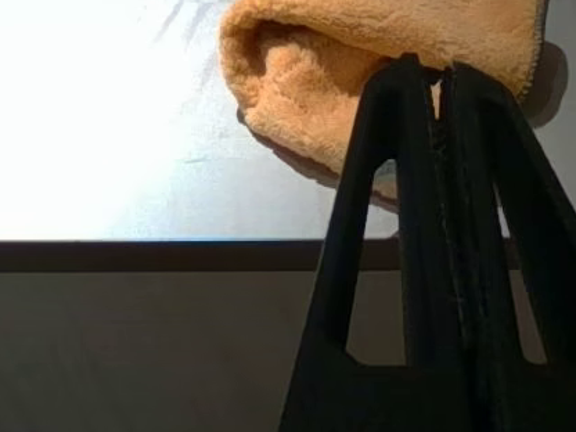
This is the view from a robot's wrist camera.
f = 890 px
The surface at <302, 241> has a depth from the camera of 0.38 meters.
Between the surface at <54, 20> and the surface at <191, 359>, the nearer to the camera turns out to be the surface at <191, 359>.
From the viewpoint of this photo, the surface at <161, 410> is 0.47 meters away.
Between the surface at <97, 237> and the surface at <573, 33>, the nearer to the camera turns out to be the surface at <97, 237>.
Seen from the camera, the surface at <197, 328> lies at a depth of 0.42 meters.
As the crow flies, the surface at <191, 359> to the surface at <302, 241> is 0.09 meters.
